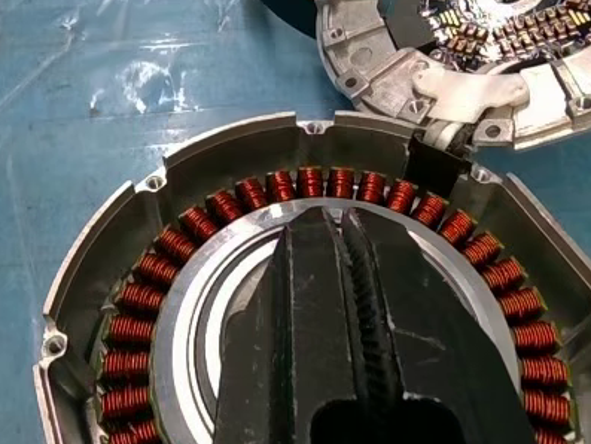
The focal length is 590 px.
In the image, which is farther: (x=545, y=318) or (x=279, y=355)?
(x=545, y=318)

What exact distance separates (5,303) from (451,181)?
10.0cm

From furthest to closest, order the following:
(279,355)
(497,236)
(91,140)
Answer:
(91,140)
(497,236)
(279,355)

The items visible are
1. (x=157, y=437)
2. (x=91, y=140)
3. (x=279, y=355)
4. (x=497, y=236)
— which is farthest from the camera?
(x=91, y=140)

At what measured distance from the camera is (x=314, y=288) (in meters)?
0.078

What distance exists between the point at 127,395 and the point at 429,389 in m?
0.054

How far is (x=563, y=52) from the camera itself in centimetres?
12.7

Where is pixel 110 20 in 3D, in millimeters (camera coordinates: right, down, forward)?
(-60, -65, 183)

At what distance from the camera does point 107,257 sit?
0.108 metres

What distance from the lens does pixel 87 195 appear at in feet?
0.474

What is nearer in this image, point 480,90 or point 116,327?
point 116,327

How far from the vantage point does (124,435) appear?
93 millimetres

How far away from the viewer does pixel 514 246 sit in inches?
4.59

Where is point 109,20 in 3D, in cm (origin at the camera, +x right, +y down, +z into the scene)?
(-6.0, -6.5, 18.3)

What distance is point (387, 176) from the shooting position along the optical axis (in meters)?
0.126

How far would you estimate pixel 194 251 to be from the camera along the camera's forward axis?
0.363 ft

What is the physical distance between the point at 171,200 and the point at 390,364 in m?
0.063

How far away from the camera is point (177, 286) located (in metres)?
0.105

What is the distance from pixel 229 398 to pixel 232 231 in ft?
0.165

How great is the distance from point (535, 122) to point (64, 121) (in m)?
0.119

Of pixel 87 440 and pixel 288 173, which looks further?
pixel 288 173

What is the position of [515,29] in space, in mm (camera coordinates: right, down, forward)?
(51, -44, 133)

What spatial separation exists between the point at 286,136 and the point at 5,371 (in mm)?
75
